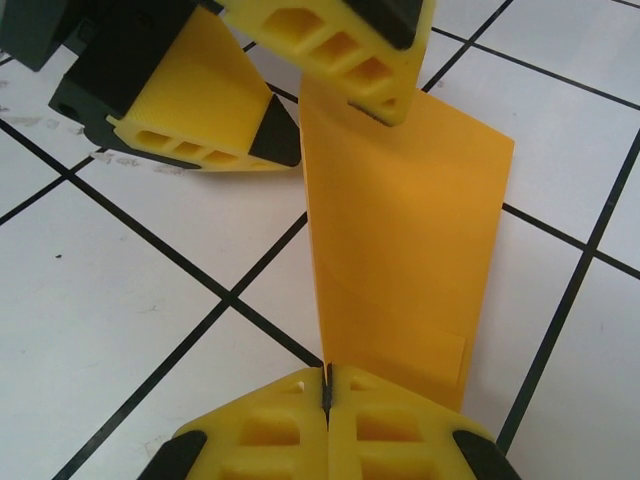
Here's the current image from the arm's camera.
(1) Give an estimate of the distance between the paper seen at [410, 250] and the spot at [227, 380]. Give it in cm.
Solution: About 7.5 cm.
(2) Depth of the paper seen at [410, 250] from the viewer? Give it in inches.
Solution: About 5.4 in.
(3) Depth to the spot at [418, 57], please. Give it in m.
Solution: About 0.086 m.
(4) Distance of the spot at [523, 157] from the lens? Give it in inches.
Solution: About 7.1 in.
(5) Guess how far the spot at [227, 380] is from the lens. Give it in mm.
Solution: About 129 mm.
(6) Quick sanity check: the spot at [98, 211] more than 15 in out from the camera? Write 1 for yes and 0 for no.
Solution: 0
